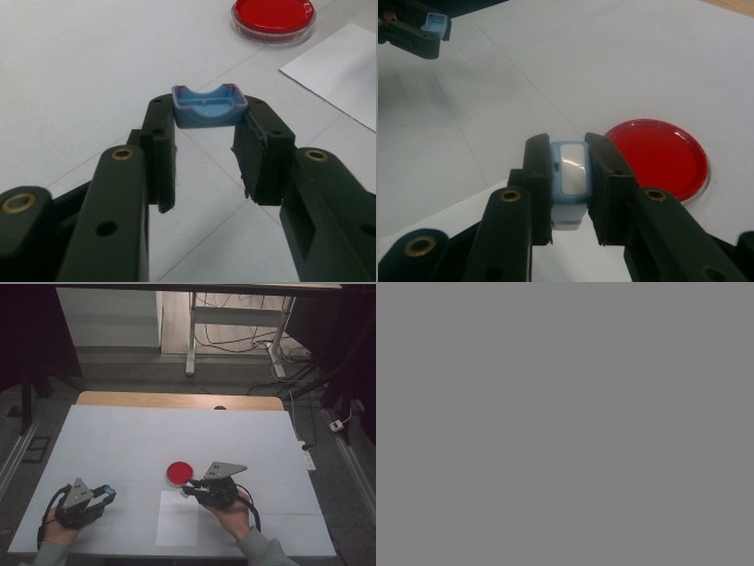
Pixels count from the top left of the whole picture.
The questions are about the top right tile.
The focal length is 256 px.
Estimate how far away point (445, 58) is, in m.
0.344
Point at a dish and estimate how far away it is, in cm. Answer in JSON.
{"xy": [659, 159], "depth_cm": 18.7}
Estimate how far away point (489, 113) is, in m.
0.262
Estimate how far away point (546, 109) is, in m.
0.255
